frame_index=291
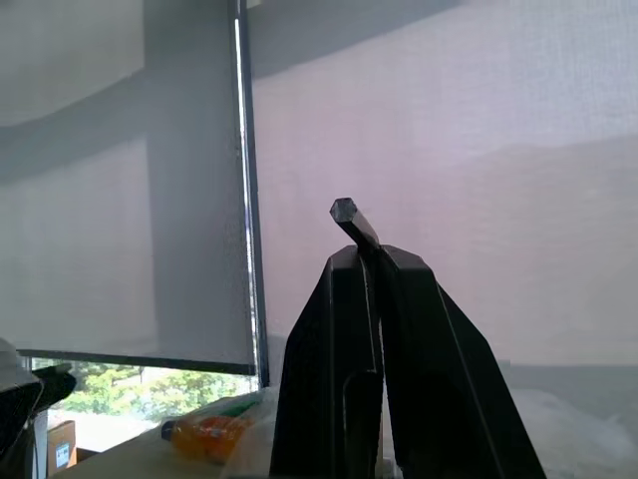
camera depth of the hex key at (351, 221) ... 8.1 centimeters
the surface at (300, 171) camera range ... 74.3 centimeters
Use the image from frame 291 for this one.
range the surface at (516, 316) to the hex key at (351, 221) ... 58.1 centimeters
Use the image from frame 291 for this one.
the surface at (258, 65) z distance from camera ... 77.6 centimeters
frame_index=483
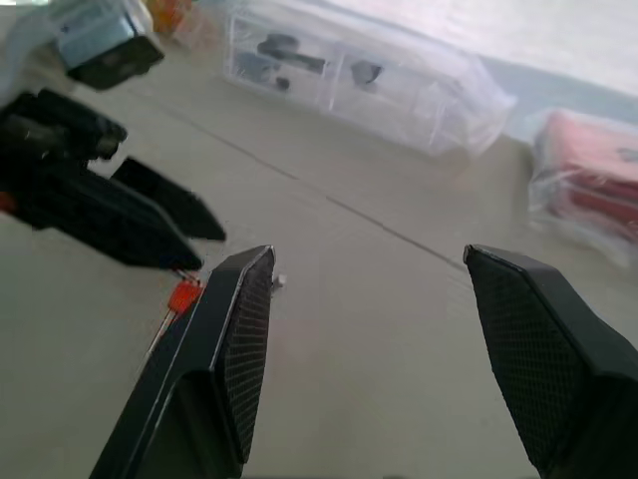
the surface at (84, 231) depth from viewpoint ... 16.8 centimeters
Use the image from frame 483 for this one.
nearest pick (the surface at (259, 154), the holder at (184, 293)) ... the holder at (184, 293)
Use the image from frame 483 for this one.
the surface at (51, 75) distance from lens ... 17.1 centimeters
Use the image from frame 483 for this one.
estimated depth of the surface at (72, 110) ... 17.7 centimeters
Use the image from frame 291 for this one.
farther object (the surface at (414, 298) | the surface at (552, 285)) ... the surface at (552, 285)
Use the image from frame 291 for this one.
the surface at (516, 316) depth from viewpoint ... 57.1 centimeters
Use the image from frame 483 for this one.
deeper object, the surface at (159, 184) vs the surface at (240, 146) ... the surface at (240, 146)
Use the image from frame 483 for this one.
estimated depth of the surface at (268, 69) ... 50.8 centimeters
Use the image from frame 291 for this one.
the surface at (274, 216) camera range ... 77.3 centimeters
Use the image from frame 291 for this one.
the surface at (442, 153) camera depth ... 61.8 centimeters
